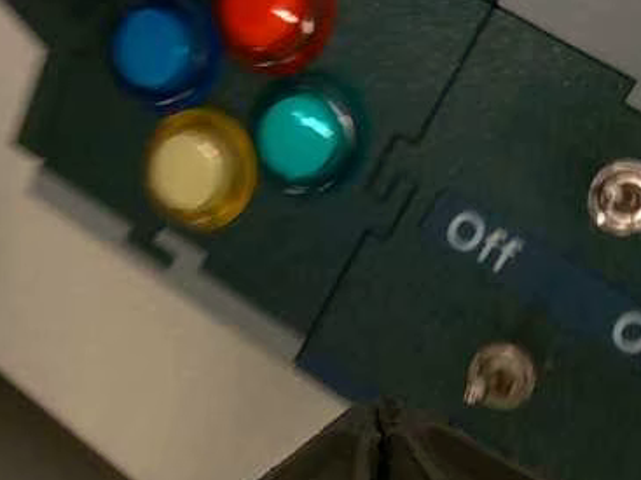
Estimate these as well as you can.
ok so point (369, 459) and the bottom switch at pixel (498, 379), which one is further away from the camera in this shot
bottom switch at pixel (498, 379)
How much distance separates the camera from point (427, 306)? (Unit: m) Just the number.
0.191
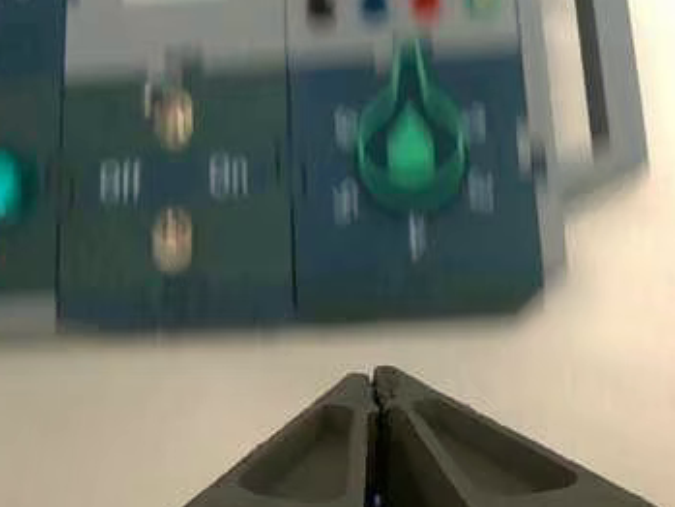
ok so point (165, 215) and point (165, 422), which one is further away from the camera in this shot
point (165, 422)
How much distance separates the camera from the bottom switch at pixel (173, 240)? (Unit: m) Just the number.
0.336
